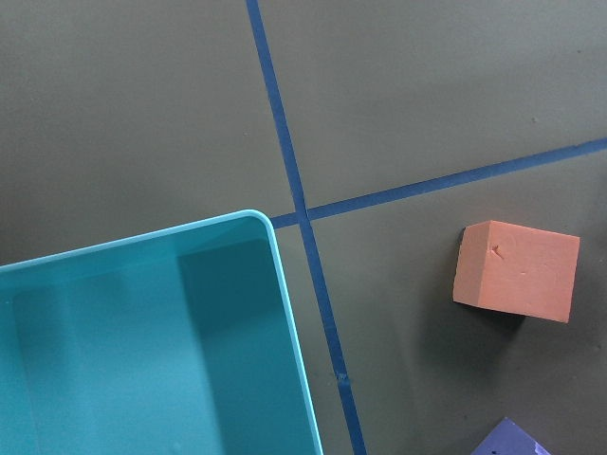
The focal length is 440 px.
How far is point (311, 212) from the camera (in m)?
0.36
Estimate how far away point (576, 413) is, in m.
0.35
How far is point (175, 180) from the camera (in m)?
0.37
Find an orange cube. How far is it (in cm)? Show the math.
Location: (515, 269)
Opposite edges: (509, 312), (524, 226)
Size in the image = √((524 − 509)² + (312 − 226)²) = 87 px
Physical size ≈ 6.0 cm
Depth = focal length × physical size / size in the image = 440 × 6.0 / 87 = 30.3 cm
